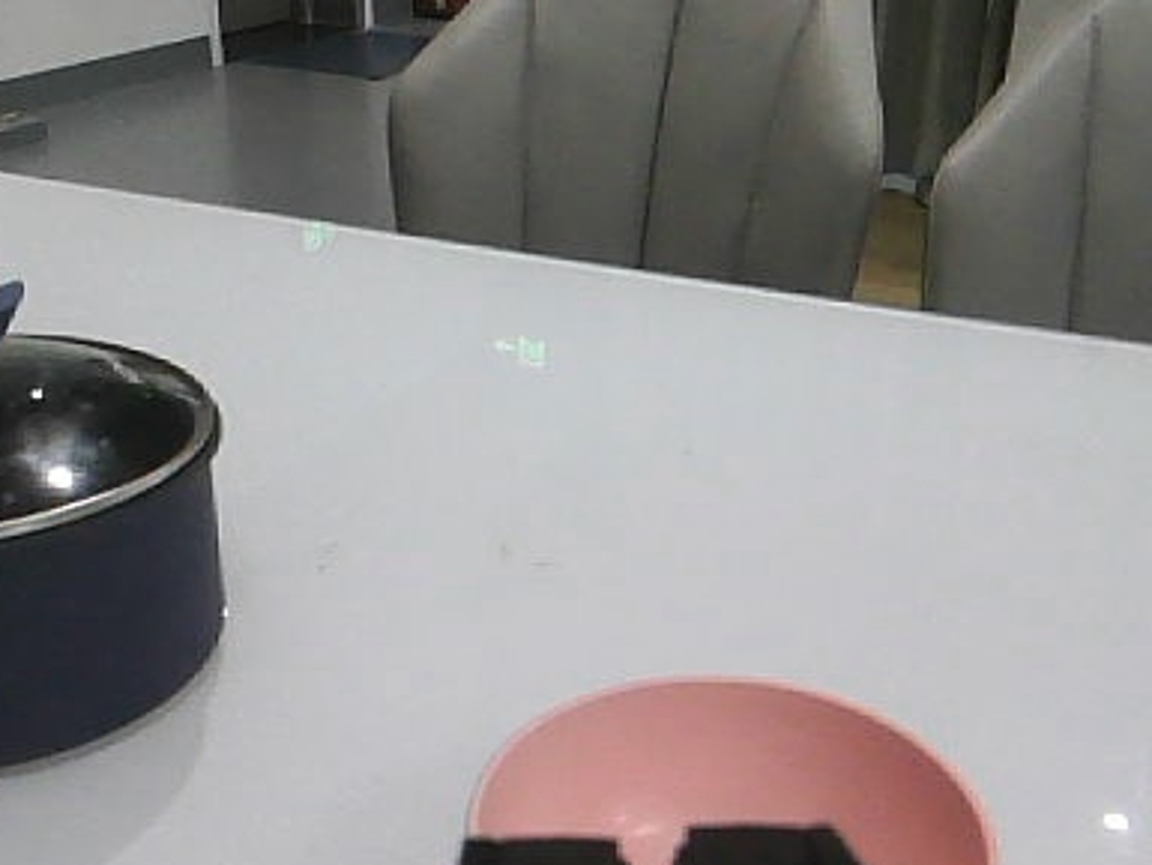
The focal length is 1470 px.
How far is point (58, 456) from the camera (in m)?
0.478
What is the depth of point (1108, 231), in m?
1.270
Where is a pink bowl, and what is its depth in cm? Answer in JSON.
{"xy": [647, 761], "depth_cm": 43.1}
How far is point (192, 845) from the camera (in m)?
0.450
